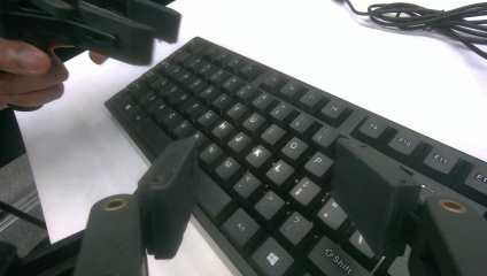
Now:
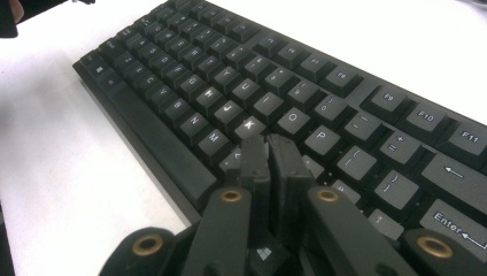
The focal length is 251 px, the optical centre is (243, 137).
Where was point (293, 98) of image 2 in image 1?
[294, 129]
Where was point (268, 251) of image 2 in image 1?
[276, 258]
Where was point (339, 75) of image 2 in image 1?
[332, 108]
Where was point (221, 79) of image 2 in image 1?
[232, 114]
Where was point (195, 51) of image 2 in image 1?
[210, 89]
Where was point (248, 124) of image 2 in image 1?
[257, 152]
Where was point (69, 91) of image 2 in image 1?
[100, 125]
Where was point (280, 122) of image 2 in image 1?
[284, 150]
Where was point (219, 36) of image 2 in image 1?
[230, 76]
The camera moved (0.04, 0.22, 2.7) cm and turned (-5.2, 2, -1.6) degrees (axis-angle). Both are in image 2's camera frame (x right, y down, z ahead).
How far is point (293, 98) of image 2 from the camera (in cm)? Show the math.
Match in image 1: (294, 129)
Lens distortion: small
With the camera's turn undone = (294, 129) rotated by (5.2, -2, 1.6) degrees = (286, 108)
Shift in y = 108 - 98 = 10 px
Pixels from centre = 108 - 137 = -29 px
Depth = (focal length · move down - pixels from centre · move ahead) / shift = (251 · 0.22 - (-29) · 2.7) / 10 = (55.22 - (-78.3)) / 10 = 133.52 / 10 = 13.4 cm
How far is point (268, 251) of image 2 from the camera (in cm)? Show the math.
Match in image 1: (276, 258)
Lens distortion: small
With the camera's turn undone = (276, 258) rotated by (5.2, -2, 1.6) degrees = (263, 231)
Shift in y = 231 - 251 = -20 px
Pixels from centre = 231 - 137 = 94 px
Depth = (focal length · move down - pixels from centre · move ahead) / shift = (251 · 0.22 - 94 · 2.7) / (-20) = (55.22 - 253.8) / (-20) = -198.58 / (-20) = 9.9 cm
